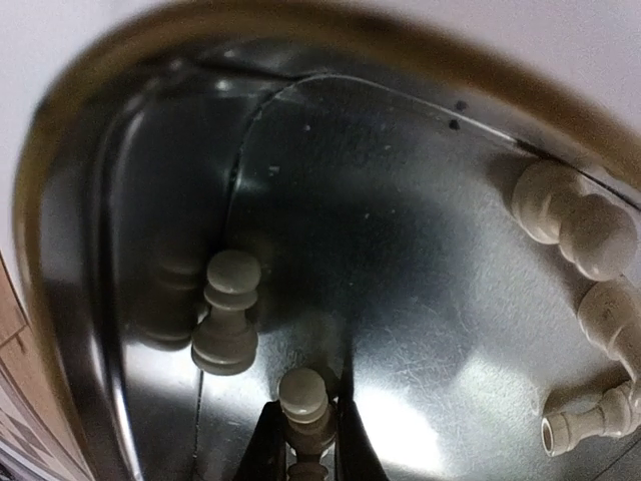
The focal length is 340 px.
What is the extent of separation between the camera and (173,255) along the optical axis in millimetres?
75

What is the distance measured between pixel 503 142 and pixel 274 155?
0.047 m

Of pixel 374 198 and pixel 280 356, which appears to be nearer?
pixel 374 198

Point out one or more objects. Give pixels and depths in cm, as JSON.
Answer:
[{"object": "cream pawn", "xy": [303, 393], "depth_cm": 7.8}]

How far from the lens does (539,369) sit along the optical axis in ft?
0.263

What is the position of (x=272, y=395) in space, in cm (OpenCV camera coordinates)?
(-1.3, 4.8, 10.0)

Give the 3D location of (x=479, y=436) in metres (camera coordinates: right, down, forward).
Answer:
(0.057, 0.067, 0.095)

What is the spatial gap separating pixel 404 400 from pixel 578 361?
0.180 ft

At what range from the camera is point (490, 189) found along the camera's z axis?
0.211 feet

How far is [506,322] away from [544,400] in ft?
0.132

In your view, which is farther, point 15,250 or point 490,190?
point 15,250

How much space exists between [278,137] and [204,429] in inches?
4.33

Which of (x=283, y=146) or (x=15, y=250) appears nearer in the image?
(x=283, y=146)

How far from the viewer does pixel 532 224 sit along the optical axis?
5.6 centimetres

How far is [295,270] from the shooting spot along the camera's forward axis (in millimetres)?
79

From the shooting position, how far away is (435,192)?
0.219ft

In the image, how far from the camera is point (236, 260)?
7.4 cm

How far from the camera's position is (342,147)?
6.6cm
